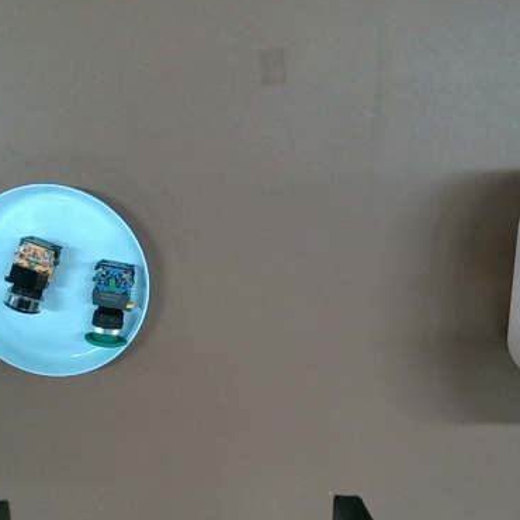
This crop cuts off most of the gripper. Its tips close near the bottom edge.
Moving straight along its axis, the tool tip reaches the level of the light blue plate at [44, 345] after 15in.
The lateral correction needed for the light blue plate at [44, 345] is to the left.
